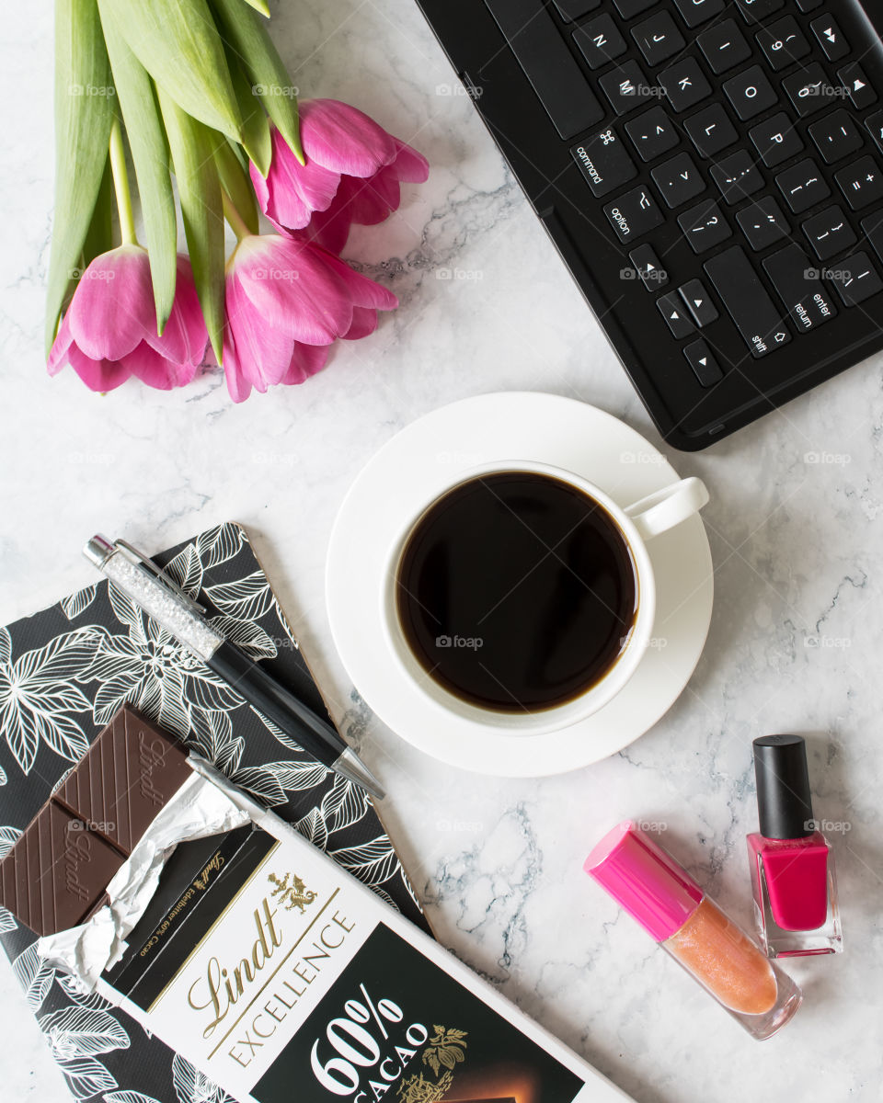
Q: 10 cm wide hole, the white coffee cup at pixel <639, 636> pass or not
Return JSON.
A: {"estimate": true}
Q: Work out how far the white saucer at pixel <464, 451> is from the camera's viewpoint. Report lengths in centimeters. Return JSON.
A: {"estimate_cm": 40.1}
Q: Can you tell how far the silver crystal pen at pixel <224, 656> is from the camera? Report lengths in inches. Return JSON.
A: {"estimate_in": 16.5}
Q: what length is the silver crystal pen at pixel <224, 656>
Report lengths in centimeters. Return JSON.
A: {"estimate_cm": 13.9}
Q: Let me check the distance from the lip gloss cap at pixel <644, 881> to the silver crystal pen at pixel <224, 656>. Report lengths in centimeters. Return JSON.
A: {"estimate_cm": 16.9}
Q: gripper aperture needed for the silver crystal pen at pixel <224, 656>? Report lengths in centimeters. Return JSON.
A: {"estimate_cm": 1.2}
